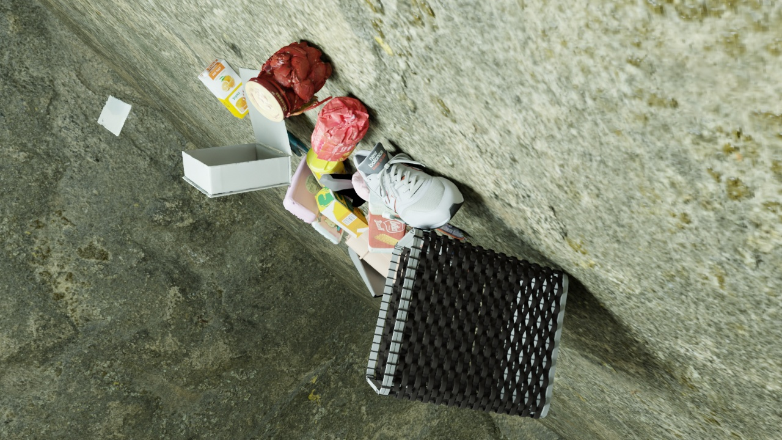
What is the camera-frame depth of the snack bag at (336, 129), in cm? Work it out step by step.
Edges: (340, 96), (340, 161)
Actual span parallel to the image plane ≈ 10.3 cm
Span in the image = 161 - 96 = 65 px
Focal length ≈ 560 px
Distance = focal length * actual span / span in the image = 560 * 10.3 / 65 = 88.7 cm
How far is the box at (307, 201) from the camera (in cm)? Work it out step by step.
Edges: (299, 163), (339, 243)
Actual span parallel to the image plane ≈ 19.5 cm
Span in the image = sqrt((339 - 299)^2 + (243 - 163)^2) = 89 px
Distance = focal length * actual span / span in the image = 560 * 19.5 / 89 = 122.7 cm
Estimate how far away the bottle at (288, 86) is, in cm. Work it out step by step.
Edges: (320, 50), (259, 112)
Actual span parallel to the image plane ≈ 12.4 cm
Span in the image = sqrt((320 - 259)^2 + (112 - 50)^2) = 87 px
Distance = focal length * actual span / span in the image = 560 * 12.4 / 87 = 79.8 cm
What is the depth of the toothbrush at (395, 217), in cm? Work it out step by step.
Edges: (383, 209), (416, 227)
Actual span parallel to the image plane ≈ 6.7 cm
Span in the image = sqrt((416 - 383)^2 + (227 - 209)^2) = 38 px
Distance = focal length * actual span / span in the image = 560 * 6.7 / 38 = 98.7 cm
